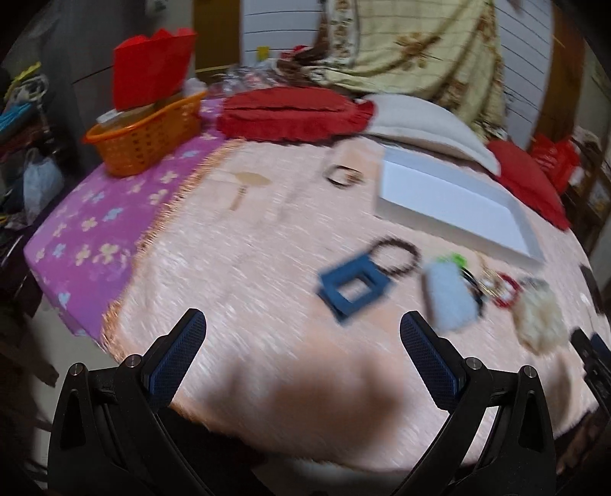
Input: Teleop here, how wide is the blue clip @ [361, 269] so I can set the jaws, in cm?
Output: 4.6
